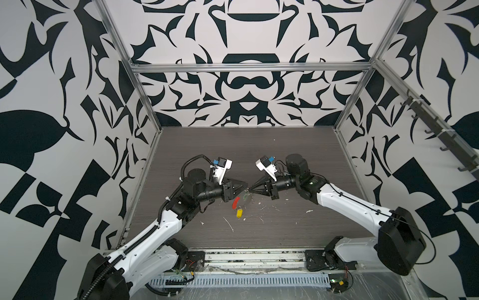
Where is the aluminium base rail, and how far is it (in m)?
(214, 258), 0.766 m
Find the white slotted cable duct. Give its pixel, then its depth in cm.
(197, 281), 71.2 cm
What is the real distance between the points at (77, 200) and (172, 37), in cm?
74.8
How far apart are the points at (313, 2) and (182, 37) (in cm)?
57.4
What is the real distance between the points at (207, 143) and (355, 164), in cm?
89.3
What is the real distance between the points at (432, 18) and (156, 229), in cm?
112.7
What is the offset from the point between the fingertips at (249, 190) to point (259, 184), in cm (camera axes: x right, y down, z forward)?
3.6, -2.5, -2.1
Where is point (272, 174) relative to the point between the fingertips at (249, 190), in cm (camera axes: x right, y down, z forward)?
8.4, -6.3, -2.3
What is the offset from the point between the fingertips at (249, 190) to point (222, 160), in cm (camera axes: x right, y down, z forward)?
-9.5, -11.4, -4.9
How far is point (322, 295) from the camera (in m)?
0.683
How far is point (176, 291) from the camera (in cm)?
68.4
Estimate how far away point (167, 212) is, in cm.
54.7
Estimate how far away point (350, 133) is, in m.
1.123
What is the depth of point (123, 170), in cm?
92.1
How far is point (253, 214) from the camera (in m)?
0.876
